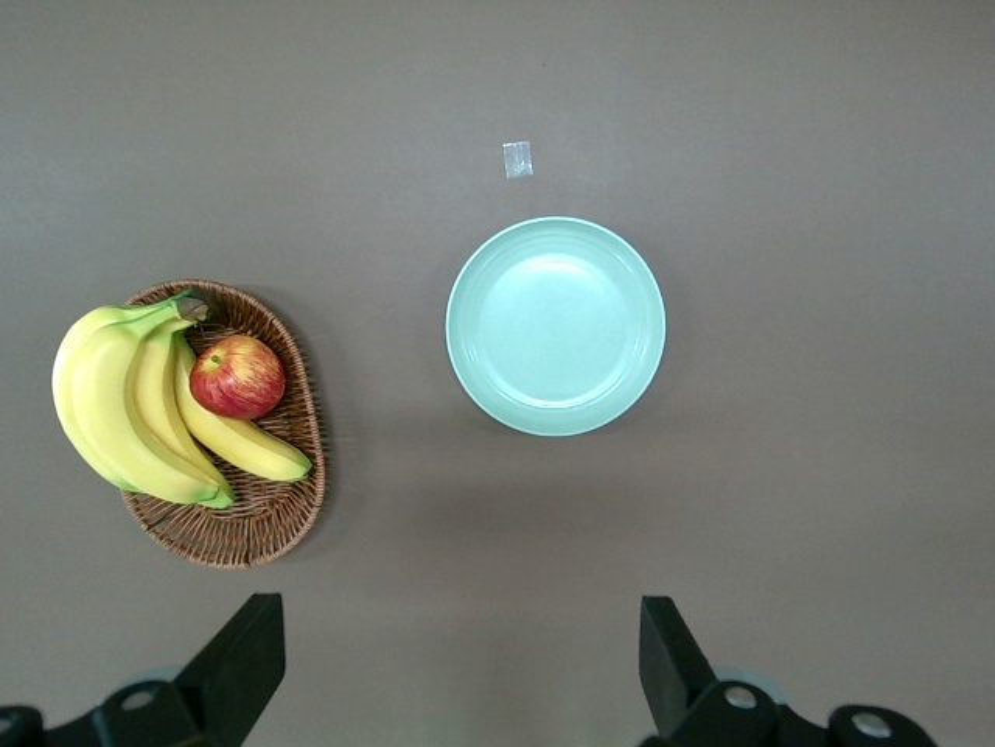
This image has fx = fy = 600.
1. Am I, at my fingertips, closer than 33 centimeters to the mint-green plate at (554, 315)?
nope
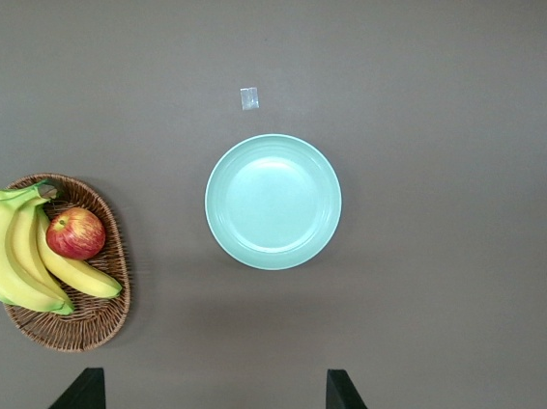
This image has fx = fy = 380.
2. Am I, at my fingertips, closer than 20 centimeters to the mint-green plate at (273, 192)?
nope
